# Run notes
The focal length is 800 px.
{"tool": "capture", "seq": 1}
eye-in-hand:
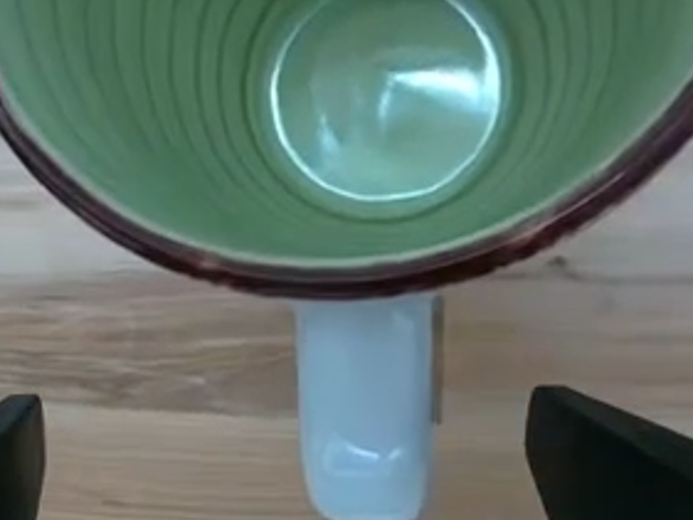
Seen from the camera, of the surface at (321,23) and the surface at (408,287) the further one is the surface at (321,23).
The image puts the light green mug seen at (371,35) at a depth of 17.4 centimetres.
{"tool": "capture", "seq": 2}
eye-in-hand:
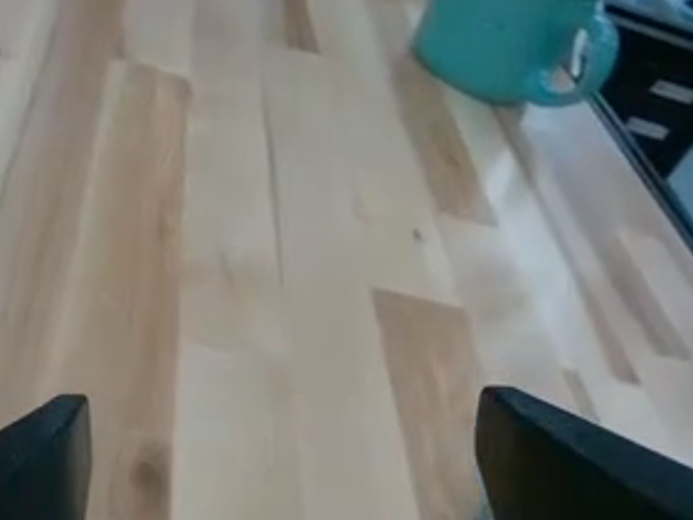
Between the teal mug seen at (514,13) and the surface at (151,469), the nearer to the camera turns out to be the surface at (151,469).
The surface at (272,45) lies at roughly 52.5 centimetres from the camera.
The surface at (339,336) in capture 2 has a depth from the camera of 33.2 centimetres.
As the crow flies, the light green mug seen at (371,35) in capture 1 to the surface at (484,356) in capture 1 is 7.3 centimetres.
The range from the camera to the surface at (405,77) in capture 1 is 17.6 centimetres.
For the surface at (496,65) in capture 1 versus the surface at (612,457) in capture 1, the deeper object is the surface at (496,65) in capture 1.
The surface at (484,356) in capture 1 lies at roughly 18.1 centimetres from the camera.
